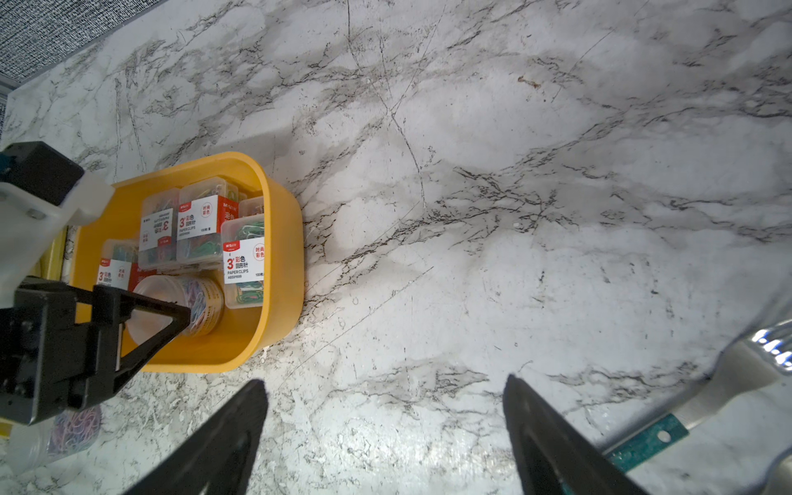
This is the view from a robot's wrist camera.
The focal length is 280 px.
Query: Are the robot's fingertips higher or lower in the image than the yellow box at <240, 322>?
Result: The robot's fingertips are lower in the image.
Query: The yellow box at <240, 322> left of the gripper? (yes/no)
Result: yes
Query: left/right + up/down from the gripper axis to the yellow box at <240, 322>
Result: The gripper should go 0.149 metres to the left and 0.108 metres down.
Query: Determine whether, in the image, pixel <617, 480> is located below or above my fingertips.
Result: In the image, pixel <617, 480> is below the fingertips.
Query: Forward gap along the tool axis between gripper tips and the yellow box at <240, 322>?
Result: 0.154 metres in the pointing direction.
